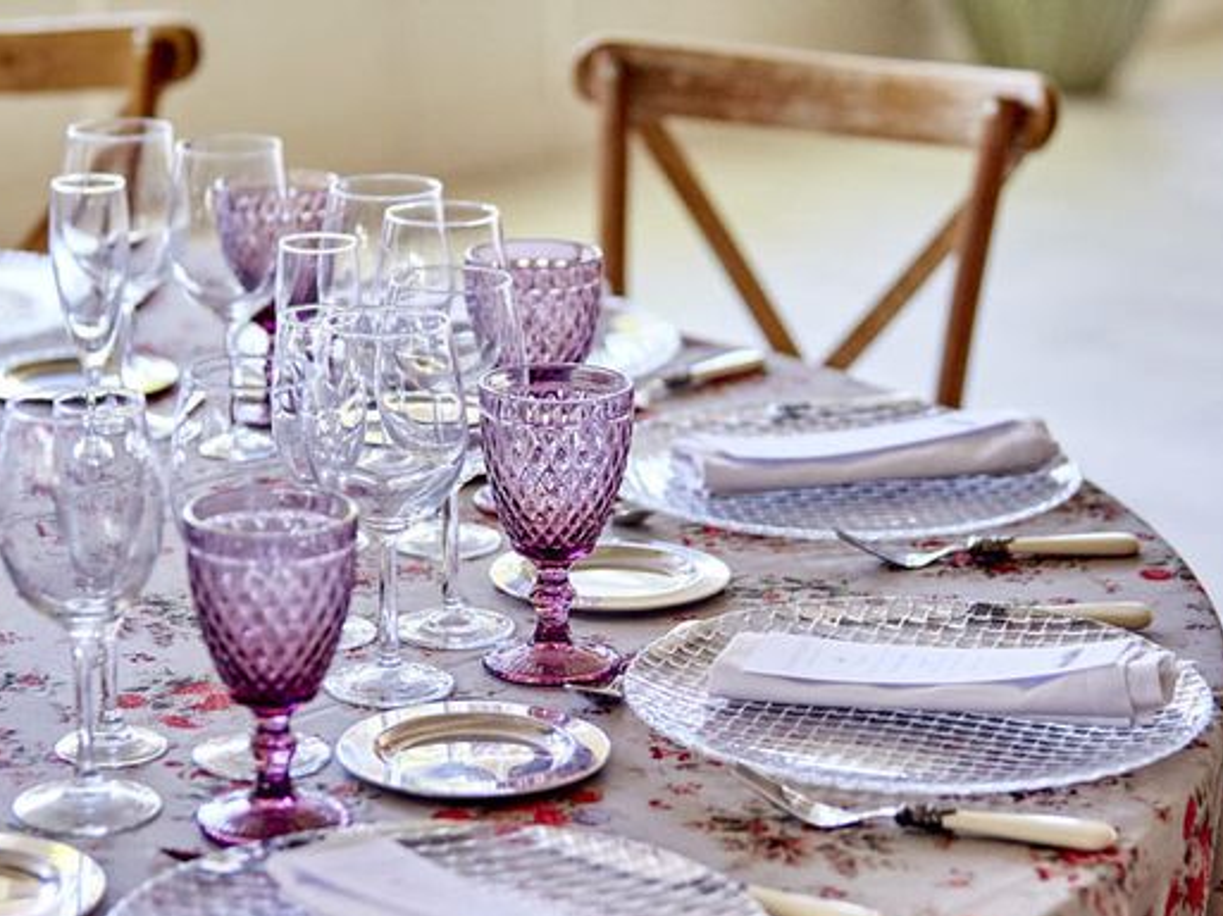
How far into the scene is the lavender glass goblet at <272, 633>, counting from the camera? Somewhere near 70 inches.
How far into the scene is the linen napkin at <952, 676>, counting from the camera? Somewhere near 79 inches.
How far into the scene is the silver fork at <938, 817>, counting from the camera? Somewhere near 73 inches.
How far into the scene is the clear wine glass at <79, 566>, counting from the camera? Somewhere near 73 inches.
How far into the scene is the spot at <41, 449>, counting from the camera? Somewhere near 72 inches.
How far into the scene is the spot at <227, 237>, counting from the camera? Somewhere near 100 inches.
